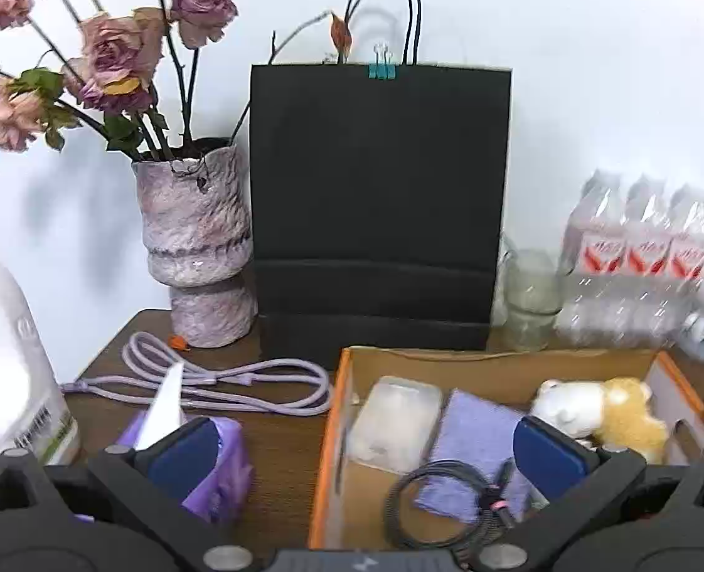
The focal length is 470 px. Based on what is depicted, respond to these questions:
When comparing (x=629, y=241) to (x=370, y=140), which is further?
(x=629, y=241)

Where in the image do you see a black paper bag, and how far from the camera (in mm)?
(379, 200), 450 mm

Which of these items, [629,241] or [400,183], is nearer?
[400,183]

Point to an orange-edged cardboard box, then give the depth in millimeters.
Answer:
[342,392], 379 millimeters

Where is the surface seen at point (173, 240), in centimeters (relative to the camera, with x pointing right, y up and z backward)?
(-19.4, 5.1, -48.4)

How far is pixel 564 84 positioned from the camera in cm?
46.5

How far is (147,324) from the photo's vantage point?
2.034 feet

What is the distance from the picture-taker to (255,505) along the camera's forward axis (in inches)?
13.91

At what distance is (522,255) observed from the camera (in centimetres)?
55.6

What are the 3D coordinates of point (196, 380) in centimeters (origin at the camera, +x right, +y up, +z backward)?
(-17.0, -10.2, -48.5)

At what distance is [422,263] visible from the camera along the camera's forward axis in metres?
0.468

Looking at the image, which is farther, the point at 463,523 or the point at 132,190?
the point at 132,190

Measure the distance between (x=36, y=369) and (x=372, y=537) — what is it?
1.035 ft

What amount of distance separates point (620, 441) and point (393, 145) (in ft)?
1.129

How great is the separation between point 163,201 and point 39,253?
1.339 ft

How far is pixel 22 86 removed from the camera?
33.7 centimetres

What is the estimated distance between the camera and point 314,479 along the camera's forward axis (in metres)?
0.380

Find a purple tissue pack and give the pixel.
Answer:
[222,470]

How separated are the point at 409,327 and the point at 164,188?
0.990ft

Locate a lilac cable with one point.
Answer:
[238,382]

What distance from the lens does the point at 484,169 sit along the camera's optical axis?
0.419m
